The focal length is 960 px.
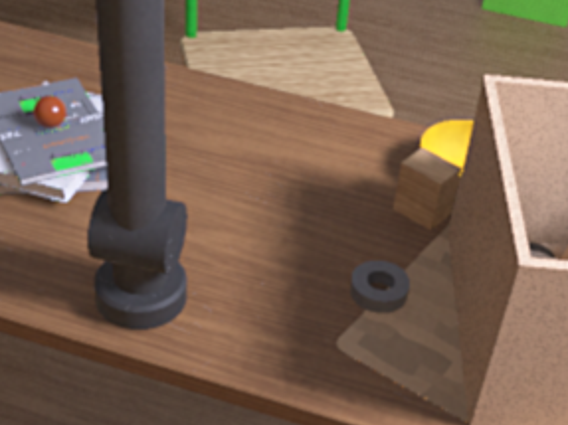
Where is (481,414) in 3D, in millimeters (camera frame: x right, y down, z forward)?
(190, 193, 913)

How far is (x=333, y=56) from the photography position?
92.28 inches

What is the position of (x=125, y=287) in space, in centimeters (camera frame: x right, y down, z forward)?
(-16.3, 7.7, 99.3)

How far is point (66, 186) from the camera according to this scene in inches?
44.31

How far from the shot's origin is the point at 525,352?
0.856 m

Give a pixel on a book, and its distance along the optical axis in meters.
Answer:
[40,143], 1.172 meters

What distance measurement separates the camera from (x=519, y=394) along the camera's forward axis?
892 millimetres

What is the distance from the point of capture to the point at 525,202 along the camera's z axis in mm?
1114

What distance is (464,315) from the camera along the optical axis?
1.010m

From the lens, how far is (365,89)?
88.04 inches

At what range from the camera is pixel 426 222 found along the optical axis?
1161 mm
